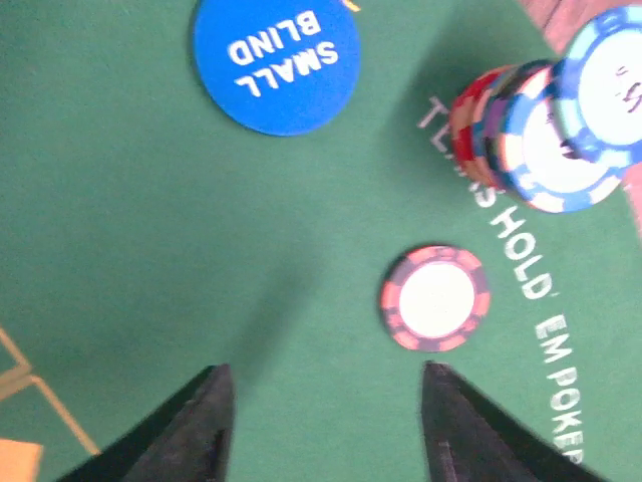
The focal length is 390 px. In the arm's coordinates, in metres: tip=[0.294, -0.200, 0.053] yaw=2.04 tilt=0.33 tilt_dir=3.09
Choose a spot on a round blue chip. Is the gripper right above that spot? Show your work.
Round blue chip: at (279, 62)
Going straight down, the gripper lands at: (307, 327)
Offset right in the image ≈ -0.008 m
Offset up in the image ≈ 0.085 m
Image right, in the arm's axes = (cos(yaw), sin(yaw)) = (cos(2.04), sin(2.04)) = (-0.452, 0.892)
Image up, in the arm's axes = (-sin(yaw), cos(yaw)) = (-0.892, -0.452)
Move = offset right × image right + offset up × image up = -0.008 × (-0.452, 0.892) + 0.085 × (-0.892, -0.452) = (-0.072, -0.046) m
Target = tip + move = (0.294, -0.200) + (-0.072, -0.046) = (0.222, -0.246) m
Length of the move = √((-0.072)² + (-0.046)²) = 0.085 m
Lined up (within 0.02 m)? 0.085 ≥ 0.02, so no
